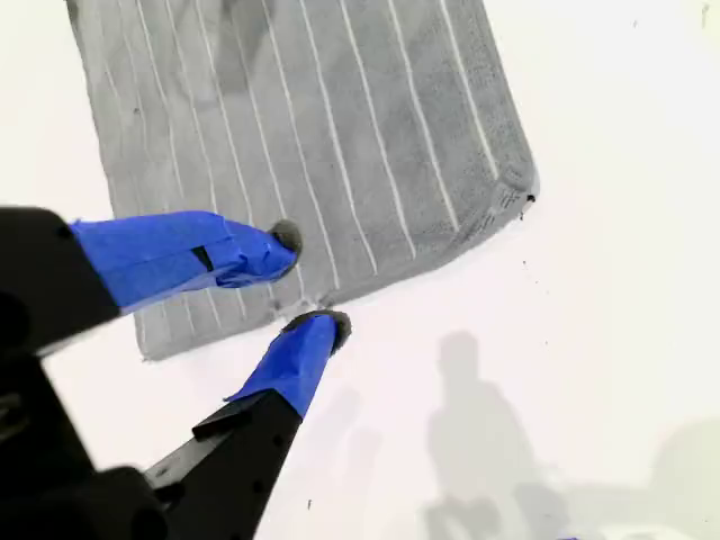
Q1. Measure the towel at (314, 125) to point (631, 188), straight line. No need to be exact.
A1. 0.16 m

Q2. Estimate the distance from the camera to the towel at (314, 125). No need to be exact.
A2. 0.28 m

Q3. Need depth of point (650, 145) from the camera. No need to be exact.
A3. 0.19 m

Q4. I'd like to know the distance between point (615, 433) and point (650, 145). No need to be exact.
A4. 0.11 m

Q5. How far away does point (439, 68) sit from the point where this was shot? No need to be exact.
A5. 0.24 m

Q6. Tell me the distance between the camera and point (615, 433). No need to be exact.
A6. 0.20 m

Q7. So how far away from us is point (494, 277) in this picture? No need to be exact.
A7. 0.23 m

